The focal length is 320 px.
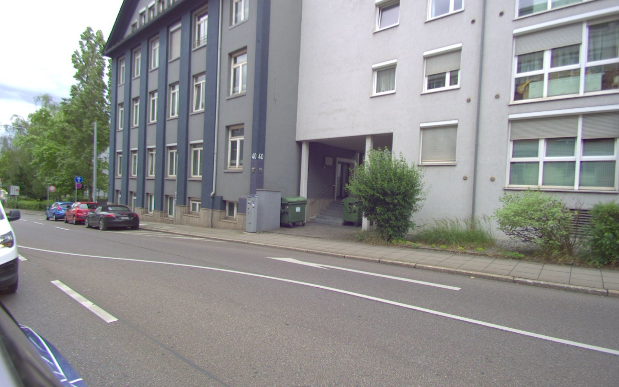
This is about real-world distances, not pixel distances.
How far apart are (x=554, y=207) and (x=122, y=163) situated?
2844cm

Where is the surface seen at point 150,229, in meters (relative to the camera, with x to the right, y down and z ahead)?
(-8.45, 1.99, 17.61)

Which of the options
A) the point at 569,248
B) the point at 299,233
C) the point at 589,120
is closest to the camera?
the point at 569,248

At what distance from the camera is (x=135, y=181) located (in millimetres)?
24365

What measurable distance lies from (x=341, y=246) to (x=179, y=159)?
13302mm

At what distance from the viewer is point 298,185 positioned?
17319 mm

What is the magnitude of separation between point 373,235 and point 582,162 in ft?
21.2

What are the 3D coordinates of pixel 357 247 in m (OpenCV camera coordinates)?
(1.67, 1.73, 10.28)

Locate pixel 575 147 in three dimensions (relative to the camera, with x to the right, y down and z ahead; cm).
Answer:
(820, -131, 973)

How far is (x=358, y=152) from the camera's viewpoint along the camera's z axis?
21.0 meters

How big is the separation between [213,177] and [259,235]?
5.06 metres

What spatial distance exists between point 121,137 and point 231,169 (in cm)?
1499

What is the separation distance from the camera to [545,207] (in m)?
7.99

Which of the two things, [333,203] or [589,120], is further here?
[333,203]

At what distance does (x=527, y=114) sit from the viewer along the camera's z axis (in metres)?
10.3

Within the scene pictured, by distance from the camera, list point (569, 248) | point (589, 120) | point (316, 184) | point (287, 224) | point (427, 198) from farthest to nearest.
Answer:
point (316, 184), point (287, 224), point (427, 198), point (589, 120), point (569, 248)

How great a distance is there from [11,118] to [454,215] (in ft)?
204

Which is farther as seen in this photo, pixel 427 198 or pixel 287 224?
pixel 287 224

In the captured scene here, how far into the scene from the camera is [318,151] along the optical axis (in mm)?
18574

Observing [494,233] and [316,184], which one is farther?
[316,184]

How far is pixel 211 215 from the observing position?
56.6 feet

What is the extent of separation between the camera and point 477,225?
9.73 m

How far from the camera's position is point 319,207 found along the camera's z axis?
60.7ft
